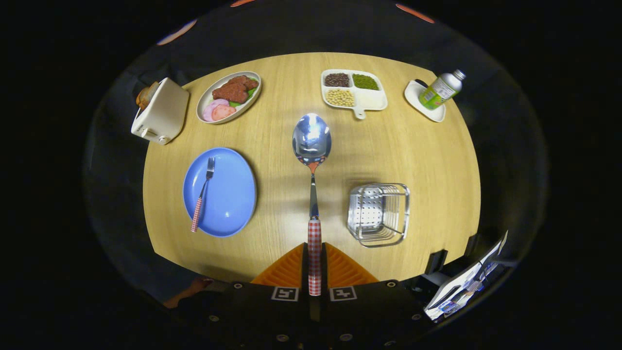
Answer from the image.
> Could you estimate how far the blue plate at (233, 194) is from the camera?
300 mm
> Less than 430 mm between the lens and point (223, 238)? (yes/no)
Yes
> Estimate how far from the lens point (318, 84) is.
329 mm
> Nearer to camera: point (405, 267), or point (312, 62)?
Point (405, 267)
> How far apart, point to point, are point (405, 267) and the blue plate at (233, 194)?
423 mm
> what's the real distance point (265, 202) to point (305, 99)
277 mm
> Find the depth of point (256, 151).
315 mm
